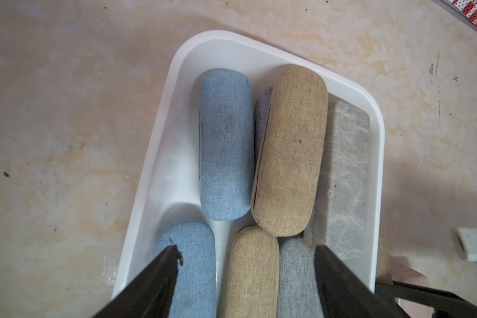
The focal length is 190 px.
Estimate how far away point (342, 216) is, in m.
0.196
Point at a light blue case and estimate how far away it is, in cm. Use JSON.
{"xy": [226, 167], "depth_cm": 19.7}
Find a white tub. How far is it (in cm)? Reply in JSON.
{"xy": [168, 193], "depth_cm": 20.9}
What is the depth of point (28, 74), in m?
0.186
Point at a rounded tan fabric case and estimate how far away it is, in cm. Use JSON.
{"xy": [289, 162], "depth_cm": 17.3}
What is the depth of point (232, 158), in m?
0.199
